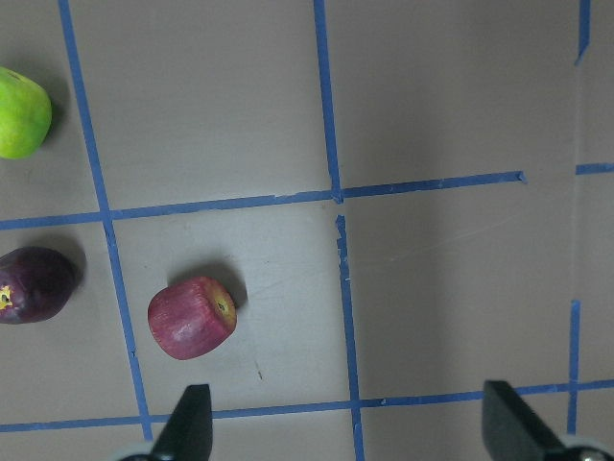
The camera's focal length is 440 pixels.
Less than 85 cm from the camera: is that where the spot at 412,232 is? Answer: yes
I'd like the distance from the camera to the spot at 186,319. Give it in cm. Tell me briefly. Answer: Somewhere near 41.1 cm.
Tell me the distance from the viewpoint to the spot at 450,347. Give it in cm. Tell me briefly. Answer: Close to 48.5 cm.
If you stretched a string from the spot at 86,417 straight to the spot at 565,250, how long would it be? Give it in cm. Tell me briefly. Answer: I'd say 56.1 cm.
